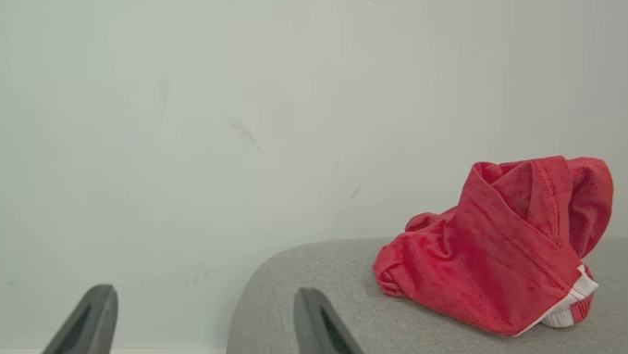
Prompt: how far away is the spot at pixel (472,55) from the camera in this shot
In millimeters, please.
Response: Around 666 millimeters

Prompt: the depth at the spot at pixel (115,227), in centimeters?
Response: Around 62.8 centimeters

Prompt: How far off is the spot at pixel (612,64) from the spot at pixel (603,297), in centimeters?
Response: Around 40.5 centimeters

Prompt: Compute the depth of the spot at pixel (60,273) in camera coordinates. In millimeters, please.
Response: Around 629 millimeters

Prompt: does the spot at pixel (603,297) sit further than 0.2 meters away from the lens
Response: Yep

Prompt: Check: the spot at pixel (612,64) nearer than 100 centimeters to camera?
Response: Yep

